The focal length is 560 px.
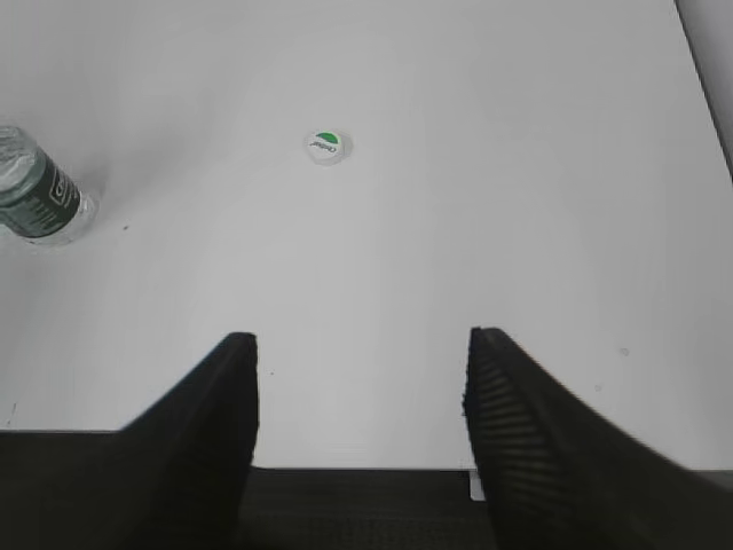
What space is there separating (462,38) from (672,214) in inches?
10.10

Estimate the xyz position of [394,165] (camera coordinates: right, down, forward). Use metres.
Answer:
(0.022, -0.079, 0.498)

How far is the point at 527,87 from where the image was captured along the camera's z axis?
532 mm

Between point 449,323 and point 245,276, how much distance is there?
0.549 ft

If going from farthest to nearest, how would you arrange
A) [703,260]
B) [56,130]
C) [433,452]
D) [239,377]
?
1. [56,130]
2. [703,260]
3. [433,452]
4. [239,377]

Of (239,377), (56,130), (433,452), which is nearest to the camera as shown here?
(239,377)

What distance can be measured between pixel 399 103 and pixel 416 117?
0.022 meters

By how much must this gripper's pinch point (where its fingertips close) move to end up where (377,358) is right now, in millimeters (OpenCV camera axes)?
(7, 53, 305)

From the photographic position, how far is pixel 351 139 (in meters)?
0.510

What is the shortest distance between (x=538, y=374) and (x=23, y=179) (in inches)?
16.22

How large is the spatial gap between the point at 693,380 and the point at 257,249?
349 mm

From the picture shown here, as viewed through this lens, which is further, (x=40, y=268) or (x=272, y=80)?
(x=272, y=80)

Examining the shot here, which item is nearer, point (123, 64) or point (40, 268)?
point (40, 268)

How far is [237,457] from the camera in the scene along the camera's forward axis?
10.3cm

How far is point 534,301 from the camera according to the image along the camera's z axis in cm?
44.4

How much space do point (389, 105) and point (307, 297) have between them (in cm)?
20.1

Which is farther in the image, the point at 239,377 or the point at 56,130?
the point at 56,130

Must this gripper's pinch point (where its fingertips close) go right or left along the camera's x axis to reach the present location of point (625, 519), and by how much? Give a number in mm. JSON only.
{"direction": "right", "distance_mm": 28}

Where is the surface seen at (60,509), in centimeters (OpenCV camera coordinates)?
(-3.4, 2.8, 6.2)

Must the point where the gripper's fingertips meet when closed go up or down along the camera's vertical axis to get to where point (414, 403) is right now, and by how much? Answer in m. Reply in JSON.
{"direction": "down", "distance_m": 0.084}

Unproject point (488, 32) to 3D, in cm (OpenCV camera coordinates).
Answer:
(11.8, -22.0, 56.0)

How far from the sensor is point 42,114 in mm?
523

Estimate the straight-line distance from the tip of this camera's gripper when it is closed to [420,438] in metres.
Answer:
0.302

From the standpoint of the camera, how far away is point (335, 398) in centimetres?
41.4

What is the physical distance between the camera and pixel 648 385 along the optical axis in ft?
1.366

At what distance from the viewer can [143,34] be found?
0.562 meters

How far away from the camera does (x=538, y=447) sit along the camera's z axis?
3.14 inches
